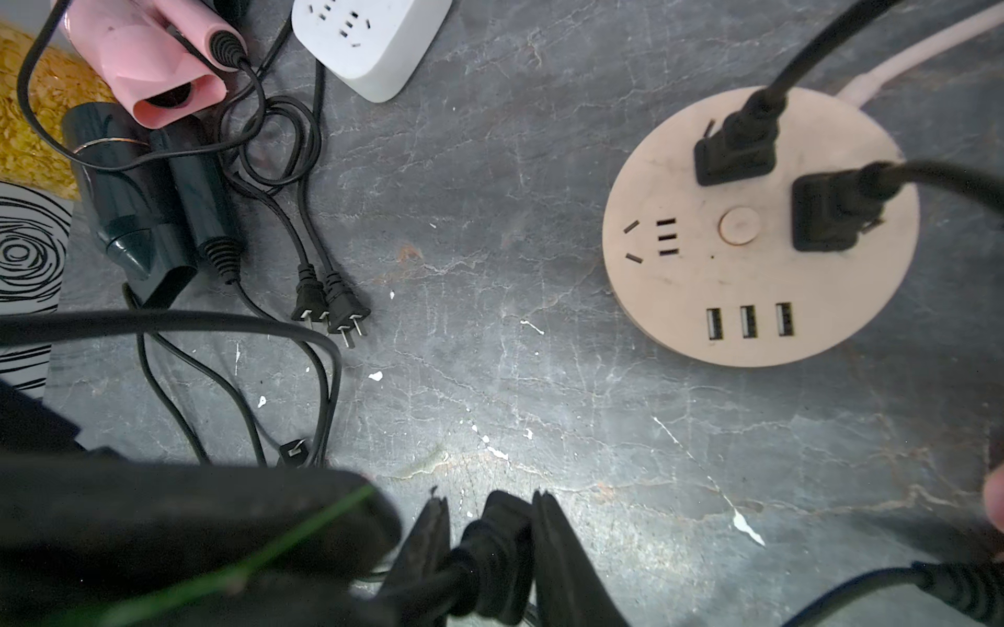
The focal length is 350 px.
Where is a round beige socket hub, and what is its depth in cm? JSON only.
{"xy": [733, 299], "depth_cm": 14.5}
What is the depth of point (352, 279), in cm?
25.5
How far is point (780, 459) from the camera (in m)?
0.160
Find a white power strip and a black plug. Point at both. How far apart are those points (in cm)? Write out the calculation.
White power strip: at (367, 37), depth ≈ 21.9 cm
Black plug: at (311, 305), depth ≈ 24.2 cm
Gap in the image plane ≈ 16.3 cm
Depth gap = 24.2 - 21.9 = 2.3 cm
Straight-line distance = √(gap in the image plane² + depth gap²) = √(16.3² + 2.3²) = 16.5 cm
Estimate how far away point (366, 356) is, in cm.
24.9
